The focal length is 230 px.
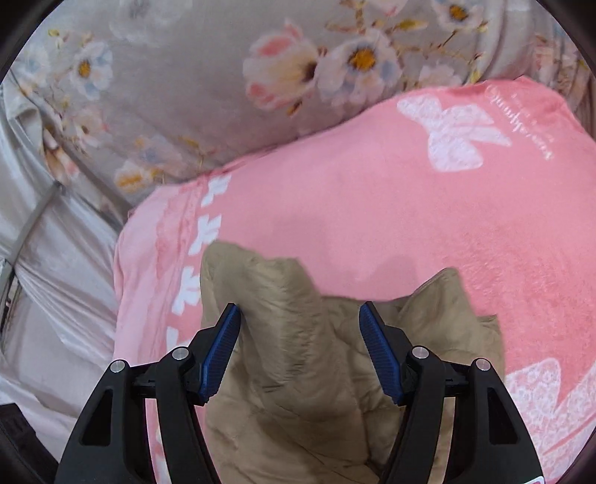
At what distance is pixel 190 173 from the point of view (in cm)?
63.9

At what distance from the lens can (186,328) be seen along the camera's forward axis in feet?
1.32

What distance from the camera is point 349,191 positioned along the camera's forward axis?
392mm

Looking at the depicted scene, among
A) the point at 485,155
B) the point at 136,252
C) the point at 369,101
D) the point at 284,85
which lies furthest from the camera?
the point at 136,252

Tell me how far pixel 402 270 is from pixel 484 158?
27.7 centimetres

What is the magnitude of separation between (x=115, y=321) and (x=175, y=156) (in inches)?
22.19

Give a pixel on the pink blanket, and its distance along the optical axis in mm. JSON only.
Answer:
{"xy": [373, 224], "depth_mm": 340}

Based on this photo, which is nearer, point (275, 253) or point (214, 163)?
point (275, 253)

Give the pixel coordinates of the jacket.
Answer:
(298, 373)

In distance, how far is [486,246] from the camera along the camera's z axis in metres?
0.23

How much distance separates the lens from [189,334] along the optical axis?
1.280 ft

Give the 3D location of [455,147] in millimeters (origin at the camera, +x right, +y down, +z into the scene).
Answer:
(293, -192, 329)

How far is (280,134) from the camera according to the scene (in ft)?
1.78

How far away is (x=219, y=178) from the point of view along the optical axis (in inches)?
24.43

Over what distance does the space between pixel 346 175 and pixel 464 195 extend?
216 mm

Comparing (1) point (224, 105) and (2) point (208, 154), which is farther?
(2) point (208, 154)

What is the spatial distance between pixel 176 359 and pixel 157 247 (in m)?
0.60

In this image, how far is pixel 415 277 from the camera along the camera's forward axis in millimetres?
268

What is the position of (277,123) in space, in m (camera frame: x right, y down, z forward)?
(-0.053, -0.306, 0.496)
